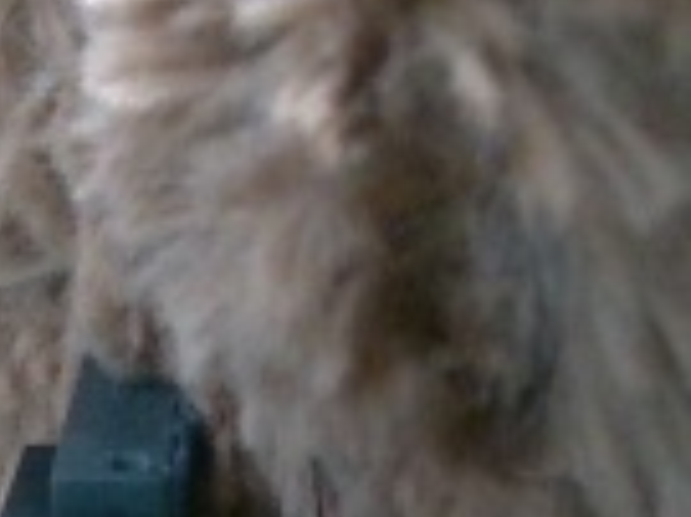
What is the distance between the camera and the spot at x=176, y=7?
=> 72 millimetres
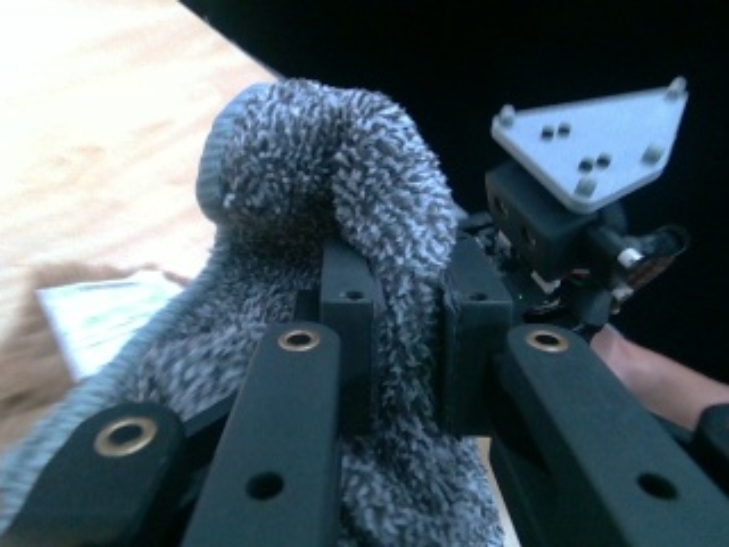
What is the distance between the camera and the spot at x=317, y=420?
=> 60 millimetres
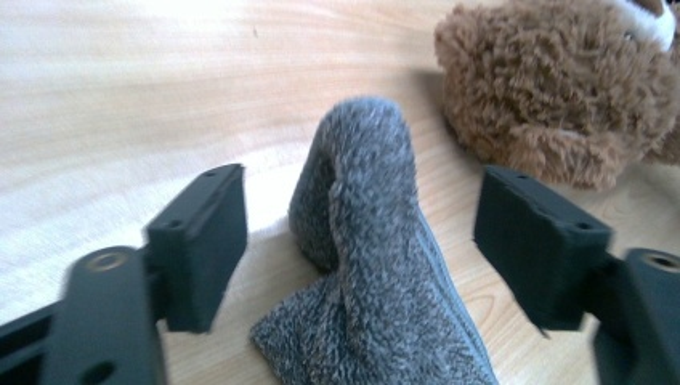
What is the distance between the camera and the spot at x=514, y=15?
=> 210 millimetres
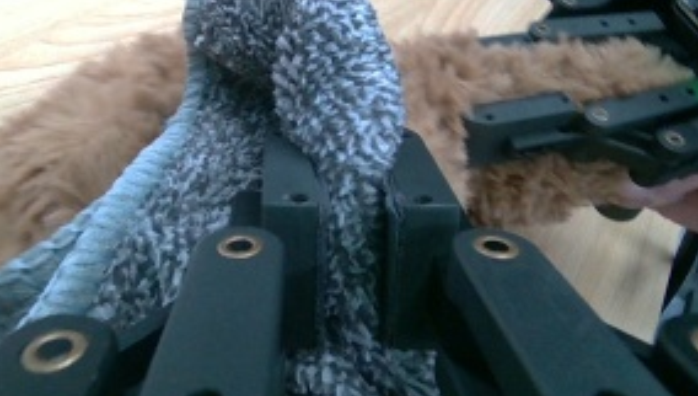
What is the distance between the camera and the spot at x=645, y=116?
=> 177 millimetres
